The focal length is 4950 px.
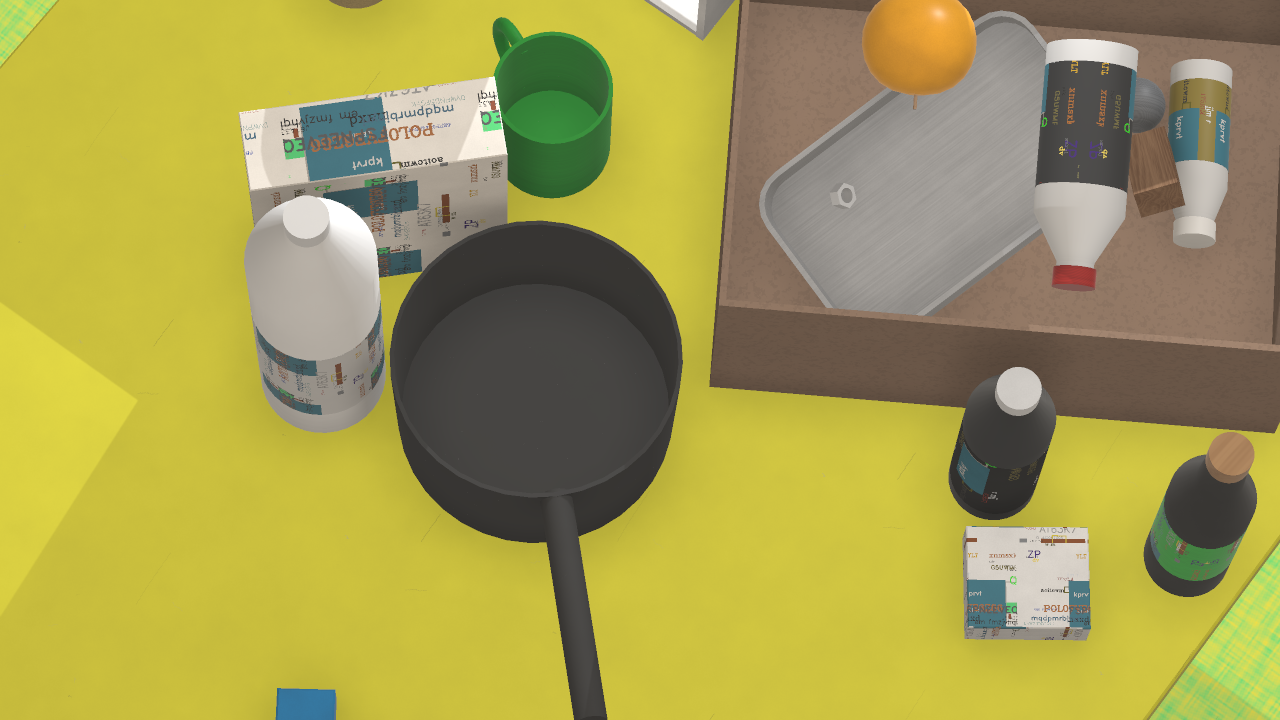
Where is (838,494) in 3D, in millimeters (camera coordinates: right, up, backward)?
(139, -94, -3467)

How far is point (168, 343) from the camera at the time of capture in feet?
11.456

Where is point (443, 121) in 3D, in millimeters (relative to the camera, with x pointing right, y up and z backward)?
(-132, 161, -3333)

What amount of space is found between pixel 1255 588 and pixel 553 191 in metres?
0.938

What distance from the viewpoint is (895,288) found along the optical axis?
3.497 m

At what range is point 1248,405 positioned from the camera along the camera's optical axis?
3.438 metres

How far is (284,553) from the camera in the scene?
3.443 metres

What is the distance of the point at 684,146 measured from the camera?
11.648 feet

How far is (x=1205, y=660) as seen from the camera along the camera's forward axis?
4166 mm

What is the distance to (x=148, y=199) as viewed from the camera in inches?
138.86

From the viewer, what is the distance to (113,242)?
3.516 meters

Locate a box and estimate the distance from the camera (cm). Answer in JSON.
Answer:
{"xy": [388, 164], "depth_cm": 332.2}

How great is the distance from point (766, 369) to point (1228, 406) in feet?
1.058

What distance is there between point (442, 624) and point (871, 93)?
0.501m

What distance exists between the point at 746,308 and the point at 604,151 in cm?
23.3
